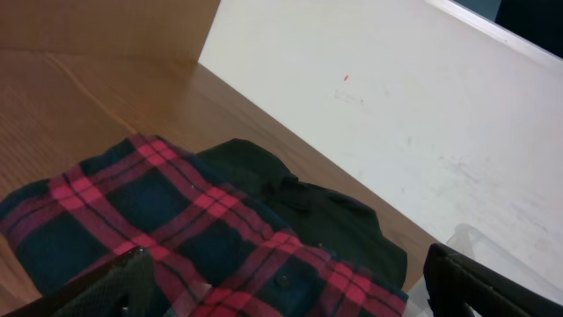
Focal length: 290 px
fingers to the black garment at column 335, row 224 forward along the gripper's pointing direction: 24.0 centimetres
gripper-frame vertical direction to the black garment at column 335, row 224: down
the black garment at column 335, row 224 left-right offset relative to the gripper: 7.1 centimetres to the right
